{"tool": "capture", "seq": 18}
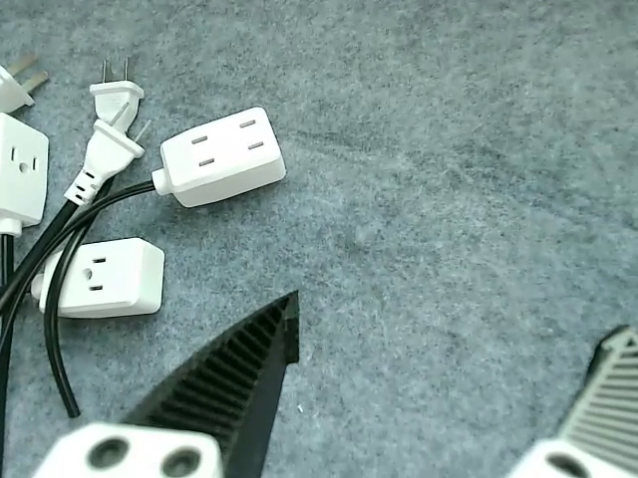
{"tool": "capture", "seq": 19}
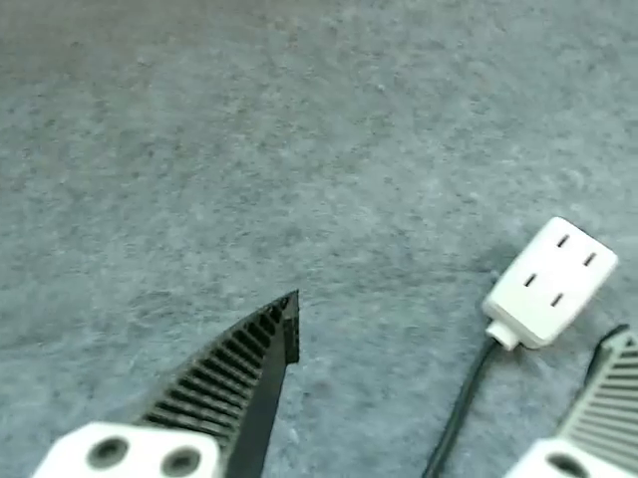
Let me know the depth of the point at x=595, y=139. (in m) 0.225 meters
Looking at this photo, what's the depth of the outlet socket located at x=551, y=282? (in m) 0.181 meters
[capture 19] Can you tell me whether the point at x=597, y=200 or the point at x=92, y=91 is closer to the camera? The point at x=597, y=200
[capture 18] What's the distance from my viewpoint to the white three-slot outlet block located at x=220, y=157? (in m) 0.186 meters
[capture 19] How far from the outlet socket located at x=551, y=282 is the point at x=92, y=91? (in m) 0.277 meters
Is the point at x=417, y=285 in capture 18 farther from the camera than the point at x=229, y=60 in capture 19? Nope
